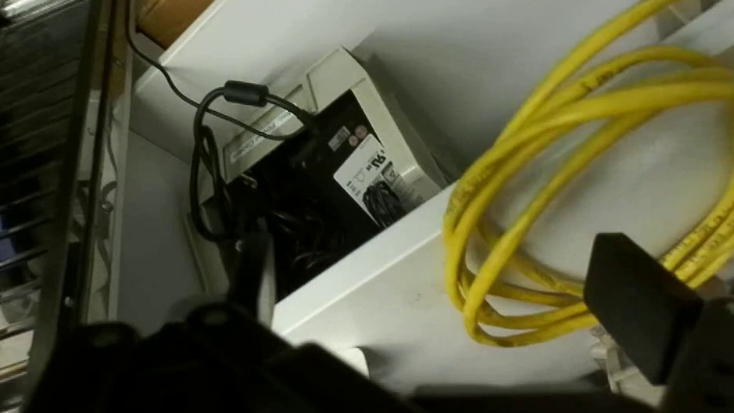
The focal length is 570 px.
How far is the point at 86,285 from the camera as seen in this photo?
1.142ft

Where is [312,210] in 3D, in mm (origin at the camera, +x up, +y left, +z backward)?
(-3, 47, -483)

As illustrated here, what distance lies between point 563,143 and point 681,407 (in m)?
0.134

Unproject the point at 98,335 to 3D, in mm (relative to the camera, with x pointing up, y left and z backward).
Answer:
(-23, 48, -100)

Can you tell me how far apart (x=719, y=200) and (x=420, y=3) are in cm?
34.3

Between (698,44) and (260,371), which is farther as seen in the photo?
(698,44)

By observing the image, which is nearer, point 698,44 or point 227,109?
point 698,44

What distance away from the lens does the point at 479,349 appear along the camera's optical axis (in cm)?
30.4

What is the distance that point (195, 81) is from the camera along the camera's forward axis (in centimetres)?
52.7

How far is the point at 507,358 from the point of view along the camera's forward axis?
1.045 feet

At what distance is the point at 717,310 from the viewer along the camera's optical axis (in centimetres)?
12.0

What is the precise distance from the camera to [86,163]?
41.3cm

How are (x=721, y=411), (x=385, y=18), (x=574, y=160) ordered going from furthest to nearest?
(x=385, y=18), (x=574, y=160), (x=721, y=411)

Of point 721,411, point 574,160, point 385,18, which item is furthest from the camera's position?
point 385,18

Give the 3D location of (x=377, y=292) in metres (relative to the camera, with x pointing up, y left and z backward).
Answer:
(-0.037, -0.005, -0.246)

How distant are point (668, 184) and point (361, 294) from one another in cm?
13.0

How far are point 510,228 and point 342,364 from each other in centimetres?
13.3

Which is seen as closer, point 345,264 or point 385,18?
point 345,264

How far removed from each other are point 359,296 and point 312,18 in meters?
0.336

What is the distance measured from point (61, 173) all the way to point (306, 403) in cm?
38.4

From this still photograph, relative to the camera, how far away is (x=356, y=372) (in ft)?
0.292

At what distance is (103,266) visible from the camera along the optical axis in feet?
1.218

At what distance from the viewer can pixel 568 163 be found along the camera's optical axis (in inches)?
7.75
